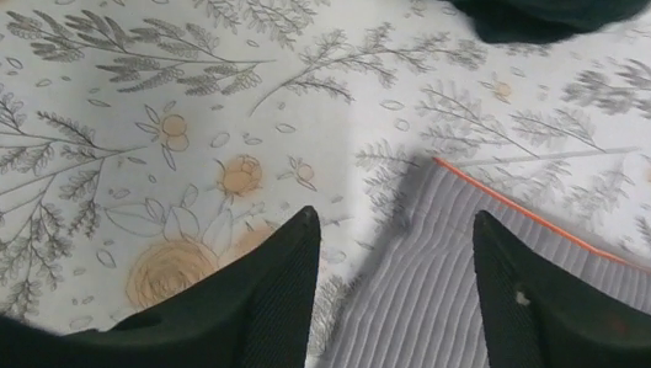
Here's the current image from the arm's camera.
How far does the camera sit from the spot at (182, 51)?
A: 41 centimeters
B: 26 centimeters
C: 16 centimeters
B
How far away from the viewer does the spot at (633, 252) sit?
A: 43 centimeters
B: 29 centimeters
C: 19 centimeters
B
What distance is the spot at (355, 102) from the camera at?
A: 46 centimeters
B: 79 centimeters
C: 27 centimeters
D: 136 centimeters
C
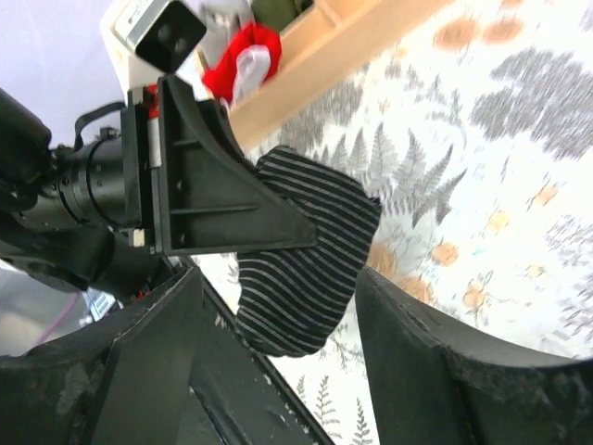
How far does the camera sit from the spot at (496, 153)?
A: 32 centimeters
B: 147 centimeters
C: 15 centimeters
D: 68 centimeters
A
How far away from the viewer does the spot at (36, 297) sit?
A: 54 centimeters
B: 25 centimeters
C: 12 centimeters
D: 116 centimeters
A
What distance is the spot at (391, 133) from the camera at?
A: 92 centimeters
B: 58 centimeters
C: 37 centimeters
C
